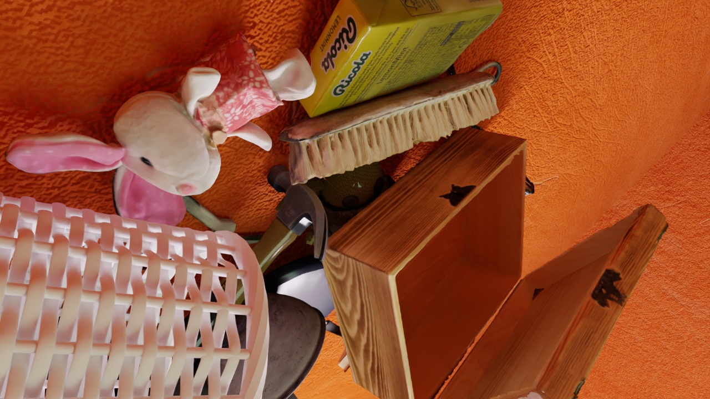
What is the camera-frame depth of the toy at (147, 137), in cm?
37.3
